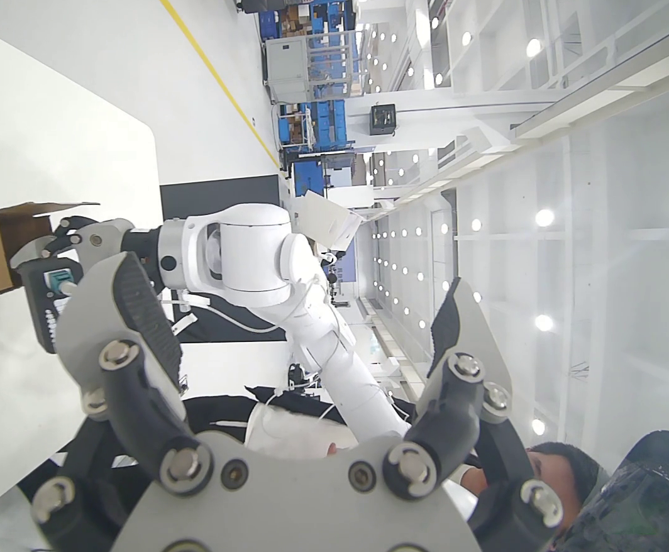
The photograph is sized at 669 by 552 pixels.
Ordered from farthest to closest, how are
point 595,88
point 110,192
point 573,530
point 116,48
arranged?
point 595,88 → point 116,48 → point 110,192 → point 573,530

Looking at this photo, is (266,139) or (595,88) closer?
(595,88)

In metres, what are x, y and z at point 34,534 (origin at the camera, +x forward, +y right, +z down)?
(0.594, -0.725, 0.638)

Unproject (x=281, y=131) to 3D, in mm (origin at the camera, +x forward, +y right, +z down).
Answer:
(6487, -1174, -3246)

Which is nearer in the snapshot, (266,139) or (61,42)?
(61,42)

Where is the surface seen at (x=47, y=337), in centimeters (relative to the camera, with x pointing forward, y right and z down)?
(19.2, -21.1, 4.7)

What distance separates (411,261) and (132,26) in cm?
681.7

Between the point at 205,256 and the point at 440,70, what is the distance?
701.7cm

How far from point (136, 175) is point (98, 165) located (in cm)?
11.7

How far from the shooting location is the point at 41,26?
0.936 m

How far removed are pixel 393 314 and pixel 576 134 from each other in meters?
5.009

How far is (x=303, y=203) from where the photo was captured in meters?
1.385

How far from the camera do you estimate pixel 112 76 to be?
4.514ft

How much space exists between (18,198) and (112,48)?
1685 millimetres

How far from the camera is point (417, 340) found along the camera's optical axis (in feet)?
24.482

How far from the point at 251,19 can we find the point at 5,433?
6.135 metres

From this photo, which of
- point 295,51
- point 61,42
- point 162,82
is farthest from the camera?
point 295,51

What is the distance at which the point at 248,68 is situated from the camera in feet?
13.795

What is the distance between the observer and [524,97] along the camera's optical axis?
13.584ft

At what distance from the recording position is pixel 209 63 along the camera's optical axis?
8.873 ft

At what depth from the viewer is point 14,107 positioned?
335 millimetres

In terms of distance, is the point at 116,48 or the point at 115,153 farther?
the point at 116,48

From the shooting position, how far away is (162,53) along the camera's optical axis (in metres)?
1.871
